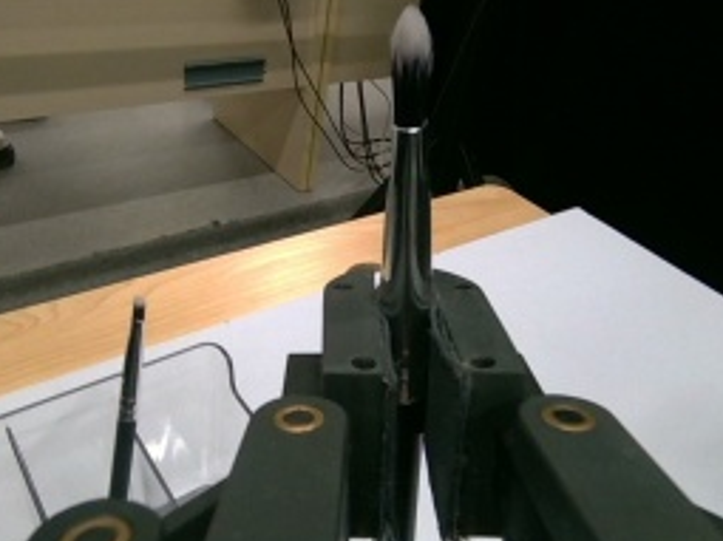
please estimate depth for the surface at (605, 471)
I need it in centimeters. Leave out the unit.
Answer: 6.4
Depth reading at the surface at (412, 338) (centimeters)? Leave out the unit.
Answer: 9.6
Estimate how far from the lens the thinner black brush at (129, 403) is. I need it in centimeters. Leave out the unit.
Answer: 23.2
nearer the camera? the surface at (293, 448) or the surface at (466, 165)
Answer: surface at (293, 448)
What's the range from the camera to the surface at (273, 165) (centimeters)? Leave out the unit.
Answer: 190.7
